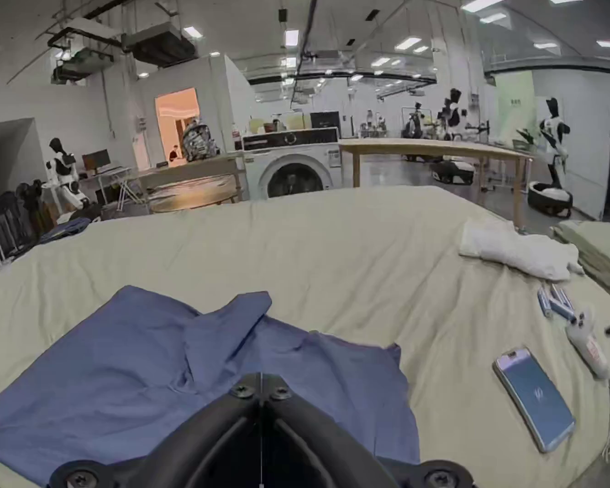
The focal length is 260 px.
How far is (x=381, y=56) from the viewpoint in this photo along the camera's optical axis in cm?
653.0

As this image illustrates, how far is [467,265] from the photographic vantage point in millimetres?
502

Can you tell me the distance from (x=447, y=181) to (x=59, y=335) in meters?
4.736

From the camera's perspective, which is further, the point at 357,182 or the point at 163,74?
the point at 163,74

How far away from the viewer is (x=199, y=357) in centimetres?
32.1

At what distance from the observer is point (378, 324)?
377mm

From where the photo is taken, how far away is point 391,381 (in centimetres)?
27.1

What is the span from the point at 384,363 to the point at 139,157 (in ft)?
22.237

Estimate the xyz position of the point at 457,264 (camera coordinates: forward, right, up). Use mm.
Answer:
(508, 332, -39)

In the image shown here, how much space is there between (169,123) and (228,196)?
5.556 m

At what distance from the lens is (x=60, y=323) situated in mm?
354

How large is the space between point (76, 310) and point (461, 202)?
49.90 inches

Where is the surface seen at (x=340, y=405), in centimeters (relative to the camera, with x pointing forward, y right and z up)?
(25.2, 4.6, -17.6)

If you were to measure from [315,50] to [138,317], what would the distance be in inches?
346.99

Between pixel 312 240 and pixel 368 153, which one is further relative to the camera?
pixel 368 153

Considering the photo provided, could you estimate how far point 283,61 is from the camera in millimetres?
6652

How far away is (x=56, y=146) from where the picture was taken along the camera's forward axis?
7.965ft

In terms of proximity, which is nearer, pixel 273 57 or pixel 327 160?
pixel 327 160

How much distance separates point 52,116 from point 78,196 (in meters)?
2.422

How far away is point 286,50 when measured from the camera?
252.60 inches

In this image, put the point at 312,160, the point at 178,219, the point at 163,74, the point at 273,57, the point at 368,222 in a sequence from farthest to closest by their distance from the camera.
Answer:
the point at 273,57 > the point at 163,74 > the point at 312,160 > the point at 178,219 > the point at 368,222

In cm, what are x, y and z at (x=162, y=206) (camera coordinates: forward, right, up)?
(186.2, -113.4, 32.3)

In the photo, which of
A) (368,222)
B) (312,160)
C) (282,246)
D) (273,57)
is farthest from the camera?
(273,57)
